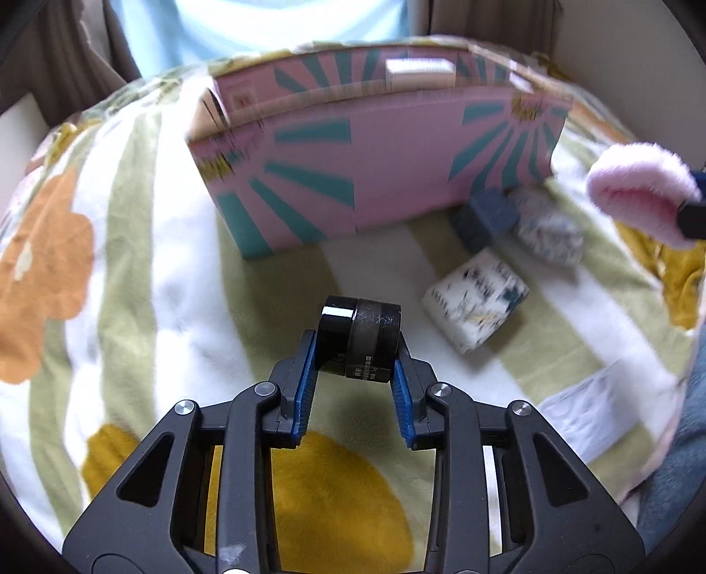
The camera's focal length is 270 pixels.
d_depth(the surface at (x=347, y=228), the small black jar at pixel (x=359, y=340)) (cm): 9
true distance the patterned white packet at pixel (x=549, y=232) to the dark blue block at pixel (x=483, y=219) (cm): 6
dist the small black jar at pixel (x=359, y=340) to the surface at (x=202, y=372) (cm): 11
